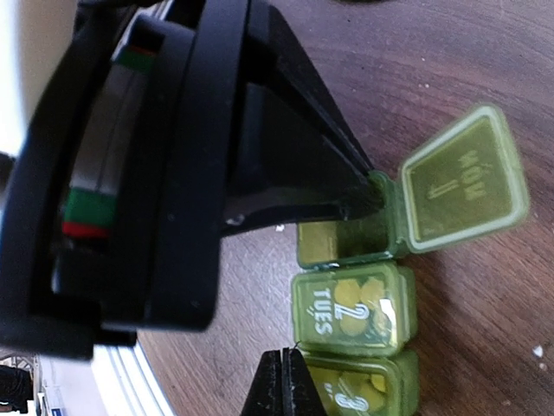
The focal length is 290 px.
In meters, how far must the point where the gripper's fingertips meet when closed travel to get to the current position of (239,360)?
0.06

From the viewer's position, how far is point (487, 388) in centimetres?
7.0

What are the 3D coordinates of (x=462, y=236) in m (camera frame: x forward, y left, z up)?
(0.062, -0.044, -0.007)

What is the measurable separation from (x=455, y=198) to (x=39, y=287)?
0.268 ft

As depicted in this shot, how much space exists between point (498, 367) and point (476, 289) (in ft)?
0.10

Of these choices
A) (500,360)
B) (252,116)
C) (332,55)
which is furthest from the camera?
(332,55)

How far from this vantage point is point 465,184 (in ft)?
0.20

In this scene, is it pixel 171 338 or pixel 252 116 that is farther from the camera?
pixel 171 338

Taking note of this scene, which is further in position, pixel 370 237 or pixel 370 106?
pixel 370 106

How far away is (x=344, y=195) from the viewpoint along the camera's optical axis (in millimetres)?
72

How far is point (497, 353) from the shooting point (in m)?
0.07

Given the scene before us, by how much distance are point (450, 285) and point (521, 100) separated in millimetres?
76

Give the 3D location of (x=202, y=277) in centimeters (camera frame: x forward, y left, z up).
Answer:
(3.3, 0.9, -0.8)

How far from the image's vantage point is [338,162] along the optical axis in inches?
2.72

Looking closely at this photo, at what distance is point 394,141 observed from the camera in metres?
0.11

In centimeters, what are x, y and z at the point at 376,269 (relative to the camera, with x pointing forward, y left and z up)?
(8.1, -2.8, -1.9)

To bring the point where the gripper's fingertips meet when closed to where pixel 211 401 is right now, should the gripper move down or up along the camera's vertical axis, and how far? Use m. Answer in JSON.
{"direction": "down", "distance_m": 0.060}

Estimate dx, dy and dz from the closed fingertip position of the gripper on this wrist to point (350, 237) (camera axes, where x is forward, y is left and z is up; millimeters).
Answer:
(4, -22, 44)

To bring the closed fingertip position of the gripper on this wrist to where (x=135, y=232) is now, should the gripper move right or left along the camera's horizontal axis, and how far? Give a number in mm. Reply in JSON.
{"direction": "left", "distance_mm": 18}

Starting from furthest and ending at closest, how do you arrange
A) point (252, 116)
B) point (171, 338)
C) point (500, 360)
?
point (171, 338), point (500, 360), point (252, 116)

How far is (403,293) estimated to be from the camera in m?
0.08

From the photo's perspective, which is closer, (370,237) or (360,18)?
(370,237)

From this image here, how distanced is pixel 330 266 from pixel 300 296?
14 millimetres

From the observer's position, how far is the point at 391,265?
8.0 centimetres

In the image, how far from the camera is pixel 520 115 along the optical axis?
82 millimetres

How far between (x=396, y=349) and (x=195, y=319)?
64mm

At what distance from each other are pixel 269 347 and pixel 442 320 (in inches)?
3.11
